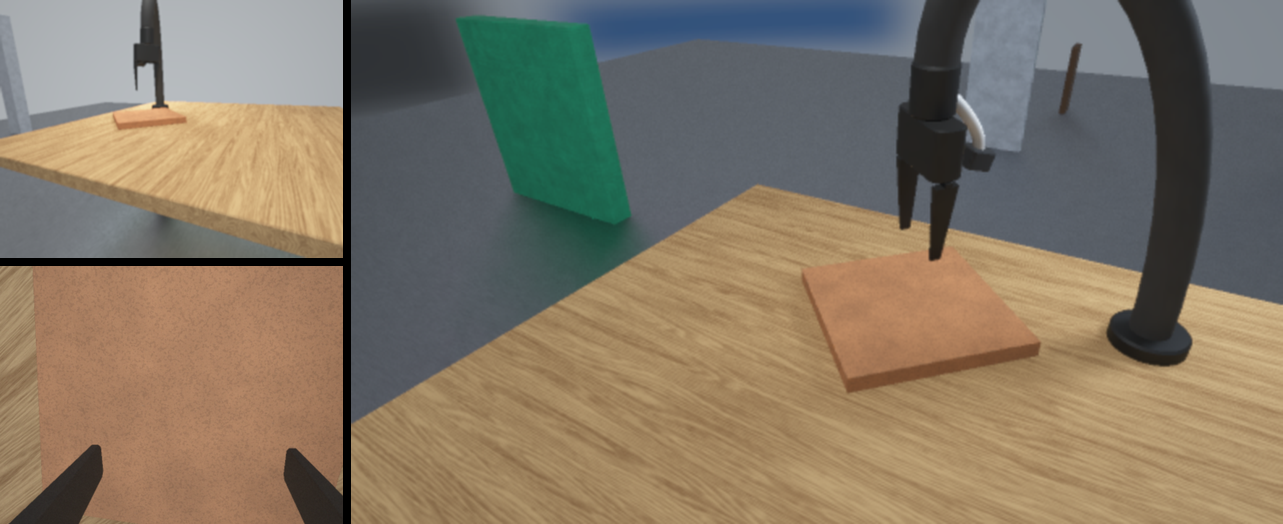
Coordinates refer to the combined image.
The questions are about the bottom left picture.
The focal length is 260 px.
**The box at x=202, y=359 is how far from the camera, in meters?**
Around 0.181 meters.

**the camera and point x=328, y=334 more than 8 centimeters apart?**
yes

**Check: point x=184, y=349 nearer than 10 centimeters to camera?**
no

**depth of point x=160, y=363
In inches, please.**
It's about 7.3 inches away.

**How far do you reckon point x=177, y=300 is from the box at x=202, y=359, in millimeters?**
Estimated: 44 millimeters.

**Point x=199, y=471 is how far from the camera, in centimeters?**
20.8 centimeters, roughly.

